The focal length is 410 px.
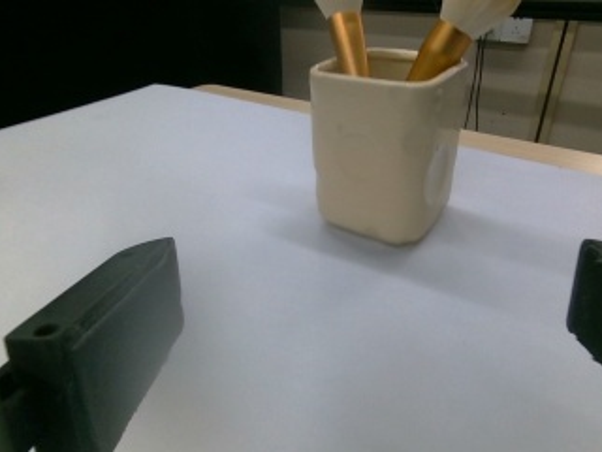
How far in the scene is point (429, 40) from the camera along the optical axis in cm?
24.0

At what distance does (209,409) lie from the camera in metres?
0.185

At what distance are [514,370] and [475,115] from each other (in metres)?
1.431

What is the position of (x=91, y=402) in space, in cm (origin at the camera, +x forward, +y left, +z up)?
(6.3, 3.1, -2.6)

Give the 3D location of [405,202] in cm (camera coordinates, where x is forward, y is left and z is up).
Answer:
(24.5, -6.4, 1.4)

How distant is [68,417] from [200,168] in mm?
349

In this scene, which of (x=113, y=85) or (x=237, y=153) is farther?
(x=113, y=85)

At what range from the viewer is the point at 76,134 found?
1.630ft

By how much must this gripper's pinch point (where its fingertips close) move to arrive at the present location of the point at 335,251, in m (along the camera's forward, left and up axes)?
(0.161, -0.005, -0.011)

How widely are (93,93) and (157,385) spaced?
1.143m

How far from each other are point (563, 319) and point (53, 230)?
0.348m

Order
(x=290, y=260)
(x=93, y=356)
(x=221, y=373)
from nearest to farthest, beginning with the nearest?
(x=93, y=356)
(x=221, y=373)
(x=290, y=260)

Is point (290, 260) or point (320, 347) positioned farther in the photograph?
point (290, 260)

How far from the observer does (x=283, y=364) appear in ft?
0.659

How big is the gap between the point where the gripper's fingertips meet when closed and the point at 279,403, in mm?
106

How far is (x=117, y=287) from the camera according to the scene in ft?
0.237

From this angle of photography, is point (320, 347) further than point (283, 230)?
No

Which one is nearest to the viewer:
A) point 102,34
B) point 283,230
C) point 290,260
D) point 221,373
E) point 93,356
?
point 93,356

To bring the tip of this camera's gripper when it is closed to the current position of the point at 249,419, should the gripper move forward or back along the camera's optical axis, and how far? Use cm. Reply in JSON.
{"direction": "forward", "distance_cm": 6.8}

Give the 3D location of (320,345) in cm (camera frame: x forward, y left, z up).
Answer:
(20.8, -1.0, -6.1)

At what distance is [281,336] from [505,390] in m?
0.111

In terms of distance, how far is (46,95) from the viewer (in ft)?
3.533

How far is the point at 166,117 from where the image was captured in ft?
1.736

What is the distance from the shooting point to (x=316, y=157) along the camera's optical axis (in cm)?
26.6

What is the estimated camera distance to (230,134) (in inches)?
18.31

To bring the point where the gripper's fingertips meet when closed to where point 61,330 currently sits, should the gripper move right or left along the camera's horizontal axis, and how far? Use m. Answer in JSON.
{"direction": "left", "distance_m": 0.052}
